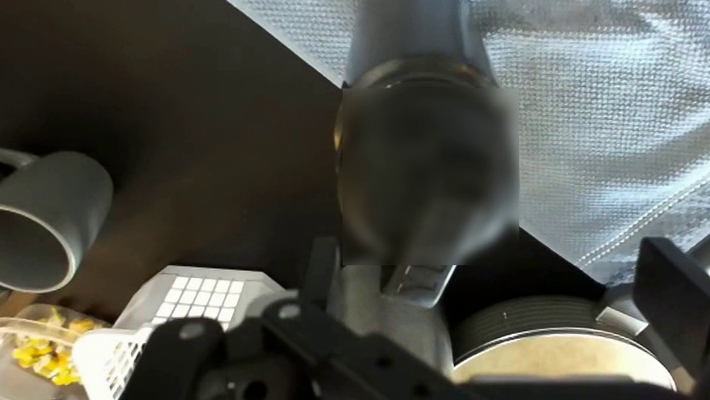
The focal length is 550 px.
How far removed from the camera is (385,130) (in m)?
0.207

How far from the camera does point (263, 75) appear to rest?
1.522ft

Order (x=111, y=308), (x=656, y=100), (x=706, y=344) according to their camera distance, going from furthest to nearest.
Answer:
1. (x=111, y=308)
2. (x=656, y=100)
3. (x=706, y=344)

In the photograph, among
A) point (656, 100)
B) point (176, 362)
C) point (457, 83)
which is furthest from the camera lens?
point (656, 100)

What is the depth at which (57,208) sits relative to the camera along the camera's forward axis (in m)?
0.446

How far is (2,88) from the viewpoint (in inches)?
19.17

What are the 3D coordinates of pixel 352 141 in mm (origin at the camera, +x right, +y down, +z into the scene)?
(-1, -23, 219)

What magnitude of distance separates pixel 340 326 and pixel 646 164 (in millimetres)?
471

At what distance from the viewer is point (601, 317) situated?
0.533 meters

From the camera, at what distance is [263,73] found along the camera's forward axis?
46.3 centimetres

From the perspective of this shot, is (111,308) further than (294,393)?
Yes

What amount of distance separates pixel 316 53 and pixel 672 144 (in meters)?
0.324

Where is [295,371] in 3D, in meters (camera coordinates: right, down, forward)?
(-0.012, 0.035, 0.113)

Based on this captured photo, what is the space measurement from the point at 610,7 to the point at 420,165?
0.310 metres

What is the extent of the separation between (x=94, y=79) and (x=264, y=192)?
0.171 m

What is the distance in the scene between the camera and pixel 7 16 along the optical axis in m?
0.450

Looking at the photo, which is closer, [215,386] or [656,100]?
[215,386]

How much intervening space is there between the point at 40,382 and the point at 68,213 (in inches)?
13.66

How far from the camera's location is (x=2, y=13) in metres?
0.449

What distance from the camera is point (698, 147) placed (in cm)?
47.7

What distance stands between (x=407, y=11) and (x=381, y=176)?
5.66 inches

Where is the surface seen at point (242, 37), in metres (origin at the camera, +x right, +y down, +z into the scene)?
(-0.089, -0.130, 0.446)

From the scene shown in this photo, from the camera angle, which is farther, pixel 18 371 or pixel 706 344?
pixel 18 371
